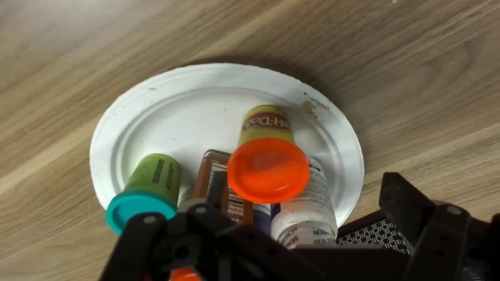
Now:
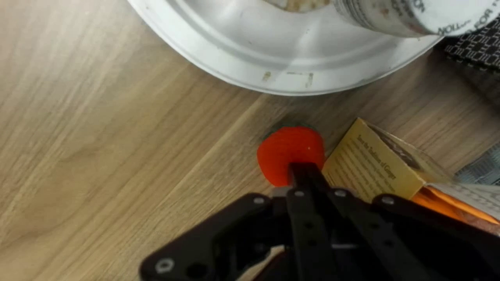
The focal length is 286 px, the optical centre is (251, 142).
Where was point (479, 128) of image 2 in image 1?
out of view
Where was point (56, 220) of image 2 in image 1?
[34, 271]
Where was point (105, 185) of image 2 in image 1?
[73, 262]
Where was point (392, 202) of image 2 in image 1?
on the gripper
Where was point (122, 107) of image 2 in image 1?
[94, 234]
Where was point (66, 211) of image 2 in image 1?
[42, 268]
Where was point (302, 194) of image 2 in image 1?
on the gripper
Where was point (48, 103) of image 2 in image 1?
[48, 223]
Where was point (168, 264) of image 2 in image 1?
on the gripper
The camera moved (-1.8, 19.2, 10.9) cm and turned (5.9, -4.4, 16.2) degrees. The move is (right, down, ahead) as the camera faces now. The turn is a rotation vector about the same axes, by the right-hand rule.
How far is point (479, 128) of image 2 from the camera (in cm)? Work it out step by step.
Match in image 1: out of view, so can't triangulate
Estimated depth ≈ 22.1 cm
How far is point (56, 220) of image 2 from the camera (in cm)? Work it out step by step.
Match in image 1: (34, 271)
Lens distortion: small
With the camera's turn undone = (34, 271) rotated by (-5.9, 4.4, -16.2) degrees = (103, 355)
Shift in y = 355 − 220 = 135 px
Pixels from centre = 355 − 142 = 213 px
Depth = (focal length × move down − pixels from centre × move ahead) / shift = (286 × 19.2 − 213 × 10.9) / 135 = (5491.2 − 2321.7) / 135 = 3169.5 / 135 = 23.5 cm
